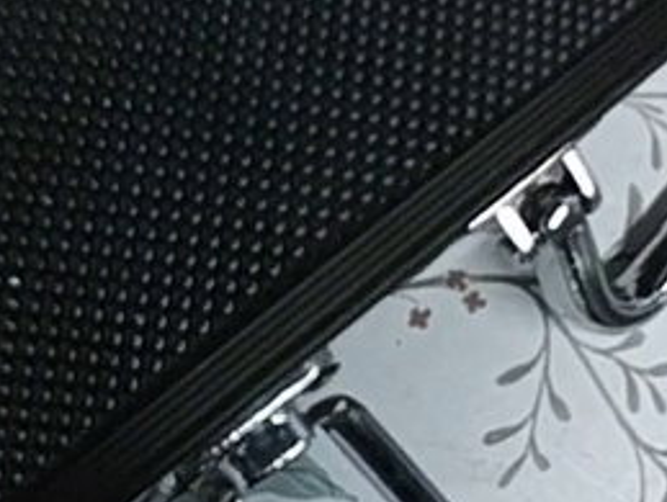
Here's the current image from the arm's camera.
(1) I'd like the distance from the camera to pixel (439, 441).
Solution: 15.2 centimetres
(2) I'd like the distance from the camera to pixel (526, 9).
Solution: 9.6 centimetres
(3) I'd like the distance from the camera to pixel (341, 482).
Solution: 14.8 centimetres
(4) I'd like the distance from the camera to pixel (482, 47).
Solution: 9.5 centimetres
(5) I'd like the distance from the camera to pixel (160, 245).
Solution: 8.6 centimetres
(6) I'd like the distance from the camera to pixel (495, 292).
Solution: 15.7 centimetres
